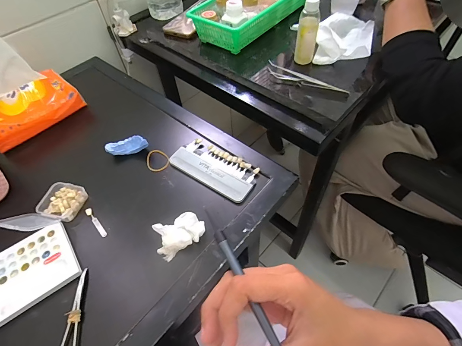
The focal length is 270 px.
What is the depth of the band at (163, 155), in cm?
45.8
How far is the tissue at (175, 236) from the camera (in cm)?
36.3
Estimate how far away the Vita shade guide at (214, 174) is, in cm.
44.1
